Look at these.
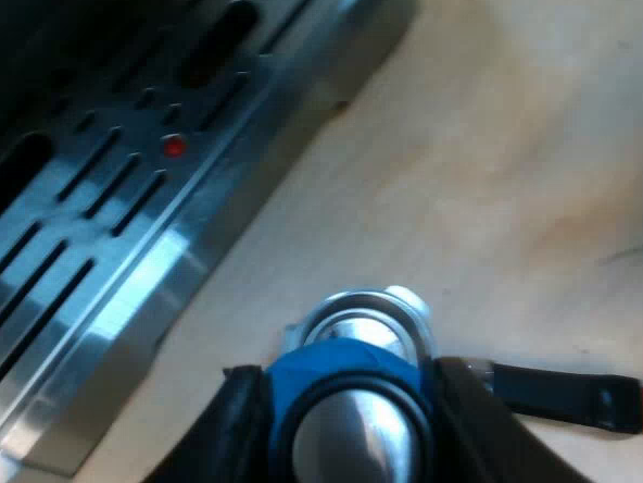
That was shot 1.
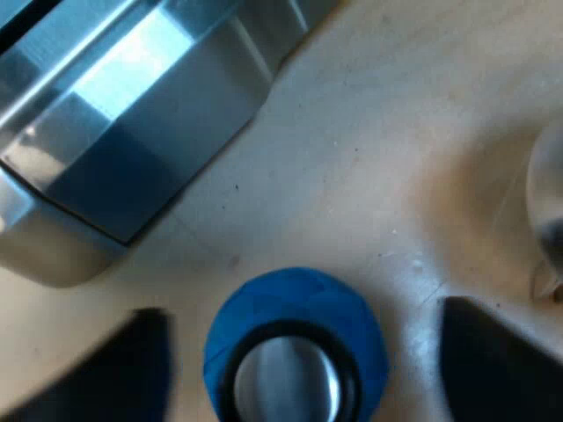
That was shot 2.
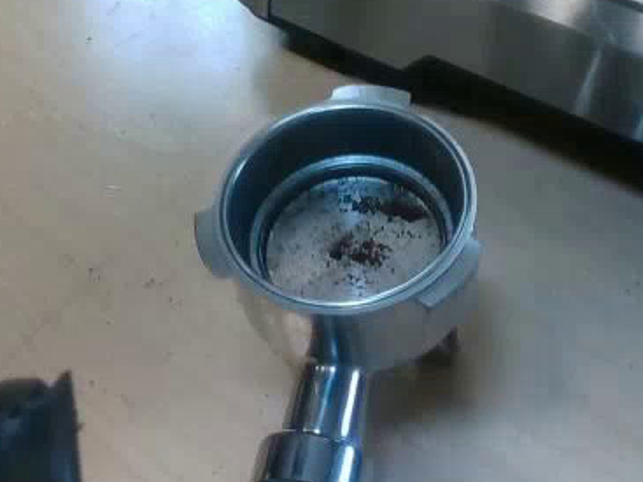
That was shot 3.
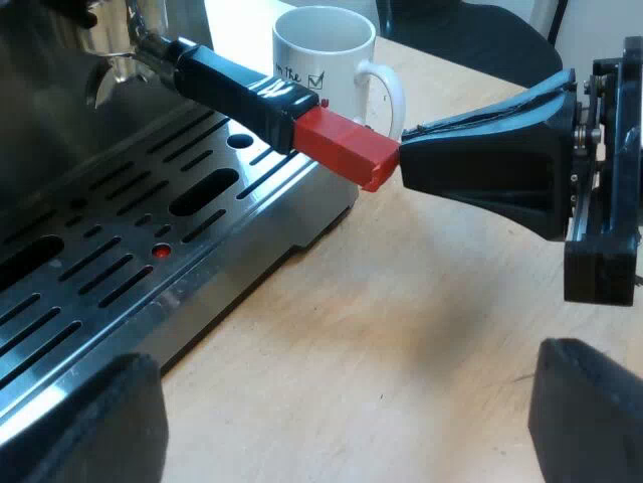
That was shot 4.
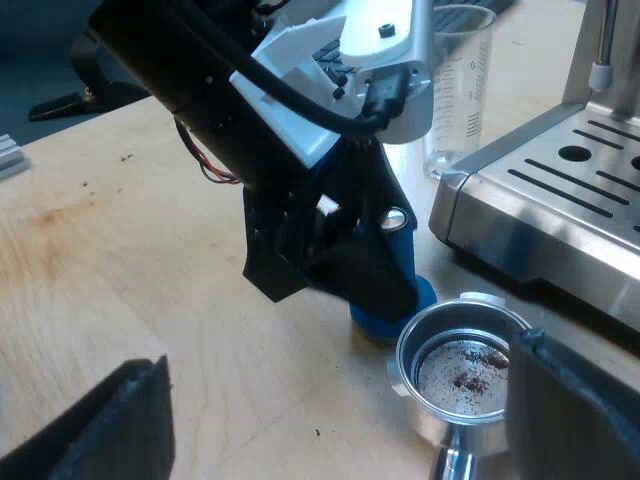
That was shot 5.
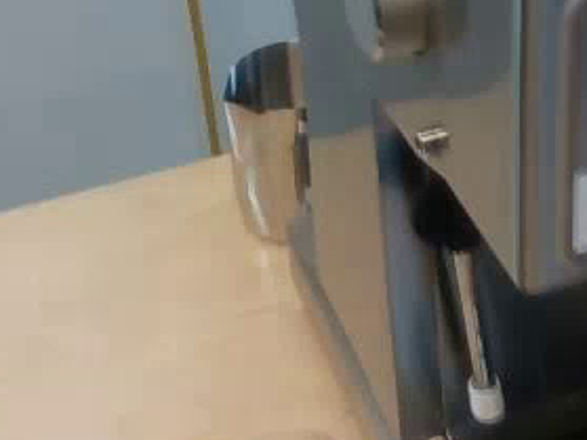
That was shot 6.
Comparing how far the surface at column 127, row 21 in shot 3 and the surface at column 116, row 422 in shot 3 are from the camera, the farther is the surface at column 127, row 21 in shot 3.
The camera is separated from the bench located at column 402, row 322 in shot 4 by 40 centimetres.
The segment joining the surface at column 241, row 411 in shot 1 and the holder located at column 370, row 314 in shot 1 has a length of 19 centimetres.
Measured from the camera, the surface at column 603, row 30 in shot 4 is 130 centimetres away.
